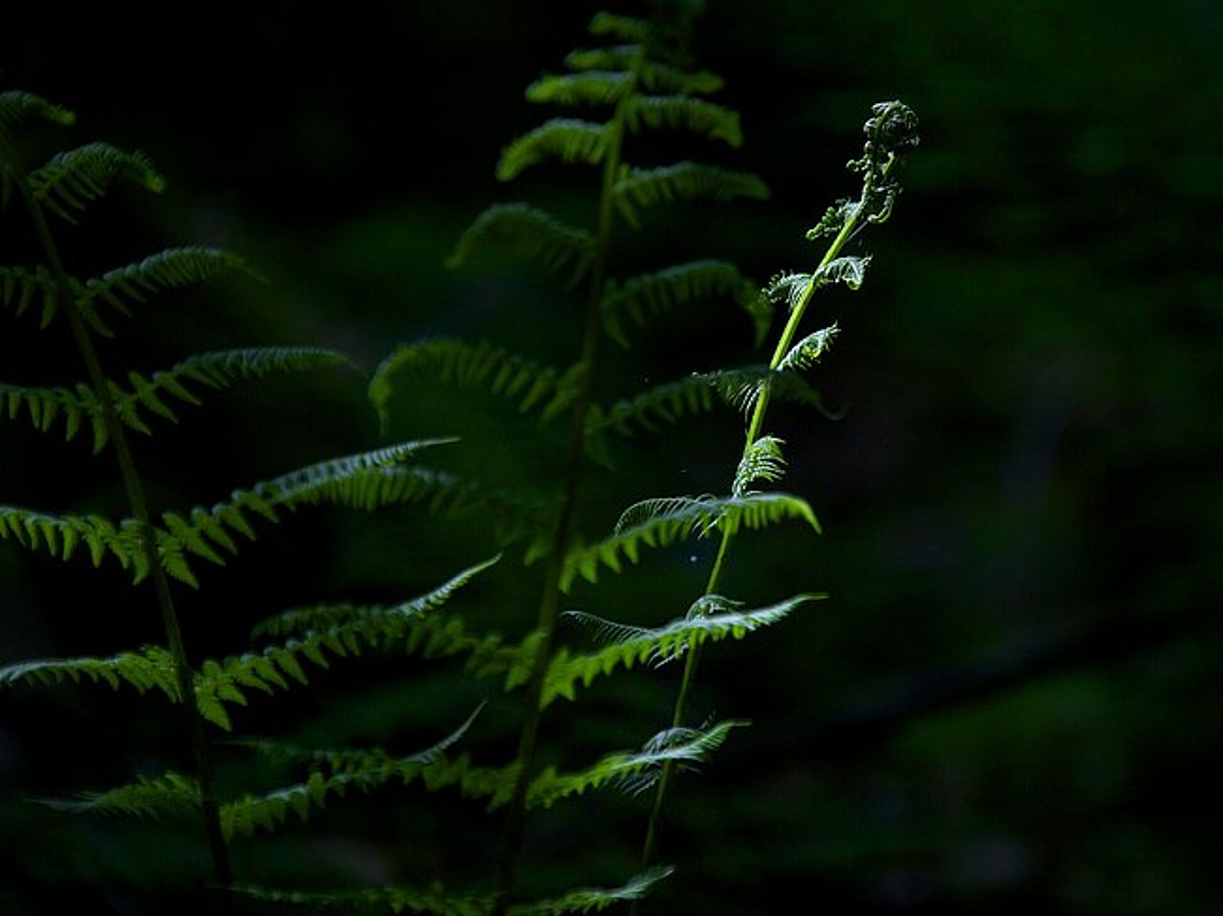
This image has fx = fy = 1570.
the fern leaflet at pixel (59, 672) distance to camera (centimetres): 61
